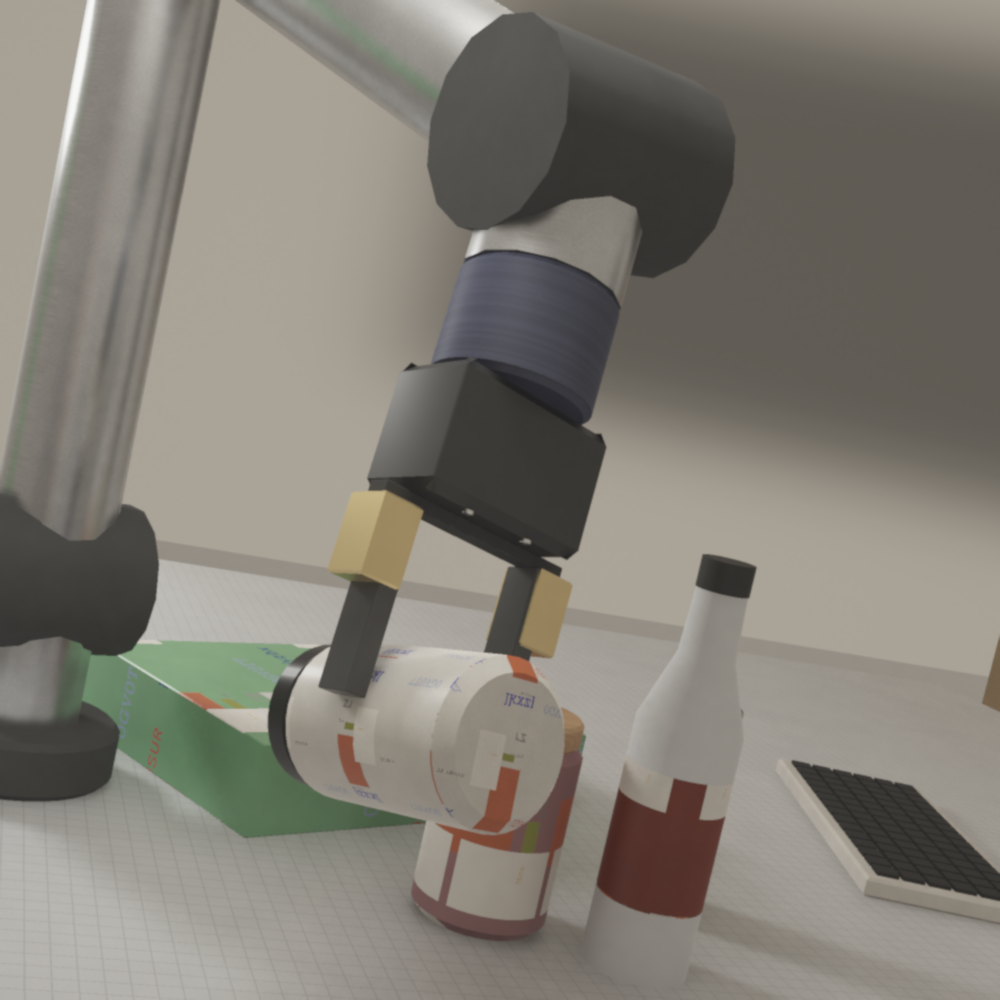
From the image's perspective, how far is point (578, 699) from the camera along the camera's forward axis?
56.87 inches

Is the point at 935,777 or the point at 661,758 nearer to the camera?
the point at 661,758

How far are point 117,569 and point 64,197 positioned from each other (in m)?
0.218

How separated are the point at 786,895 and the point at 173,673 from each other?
43.8cm

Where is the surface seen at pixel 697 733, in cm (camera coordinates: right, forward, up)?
(10.4, 77.6, -12.3)

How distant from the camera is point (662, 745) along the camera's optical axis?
781mm

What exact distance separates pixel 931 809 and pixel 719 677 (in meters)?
0.552

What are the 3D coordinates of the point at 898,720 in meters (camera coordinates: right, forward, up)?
(0.461, 1.707, -0.255)

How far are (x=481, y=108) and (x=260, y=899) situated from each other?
16.94 inches

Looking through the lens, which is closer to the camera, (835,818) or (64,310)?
(64,310)

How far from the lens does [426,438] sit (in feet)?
1.950

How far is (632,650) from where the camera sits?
1774mm

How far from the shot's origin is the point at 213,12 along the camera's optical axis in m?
0.858

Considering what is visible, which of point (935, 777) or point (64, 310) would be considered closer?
point (64, 310)

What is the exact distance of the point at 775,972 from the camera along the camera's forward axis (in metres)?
0.852

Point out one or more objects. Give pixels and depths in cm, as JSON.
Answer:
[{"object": "keyboard", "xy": [895, 841], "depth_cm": 112.3}, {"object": "bottle", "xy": [673, 794], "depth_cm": 77.9}]

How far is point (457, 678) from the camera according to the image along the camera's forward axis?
547mm

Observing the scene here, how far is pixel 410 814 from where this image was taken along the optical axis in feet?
1.880
